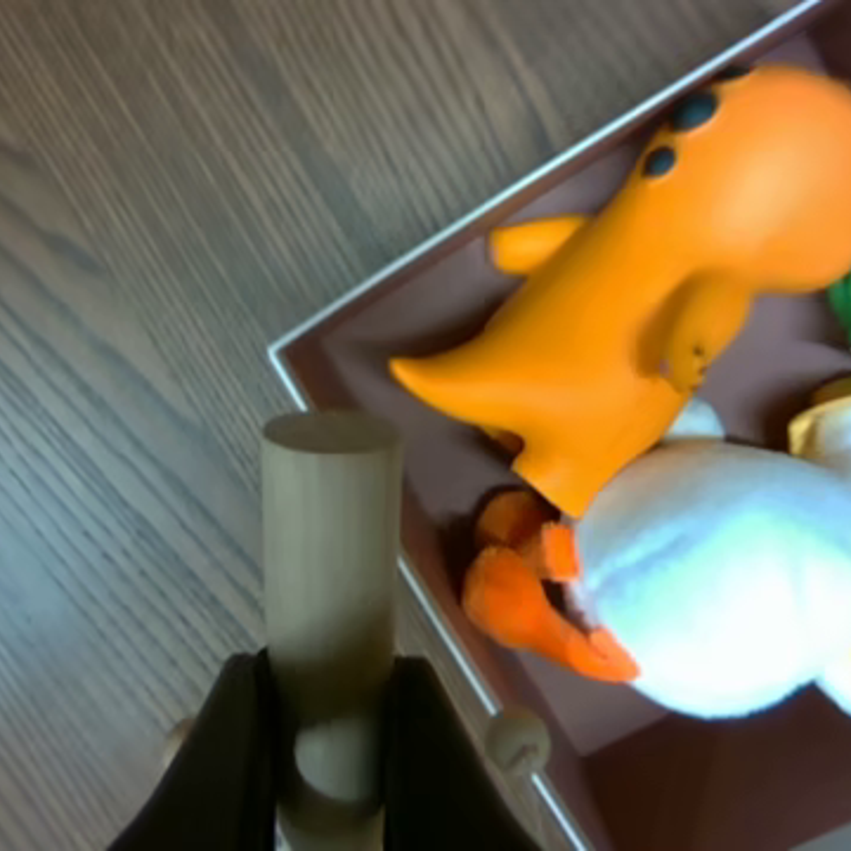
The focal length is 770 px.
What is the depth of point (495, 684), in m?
0.215
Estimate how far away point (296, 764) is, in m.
0.086
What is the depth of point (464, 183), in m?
0.264
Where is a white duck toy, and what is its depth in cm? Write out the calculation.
Position in the image: (750, 559)
Edge pixels: (736, 445), (736, 715)
Size in pixels = 715 - 445 = 270 px
Real size ~ 7.3 cm
Distance from the camera = focal length * real size / size in pixels = 770 * 7.3 / 270 = 20.8 cm
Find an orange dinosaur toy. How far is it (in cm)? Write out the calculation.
Position in the image: (741, 216)
Edge pixels: (481, 425), (849, 88)
Size in pixels = sqrt((849 - 481)**2 + (425 - 88)**2) = 499 px
Real size ~ 12.8 cm
Distance from the camera = focal length * real size / size in pixels = 770 * 12.8 / 499 = 19.8 cm
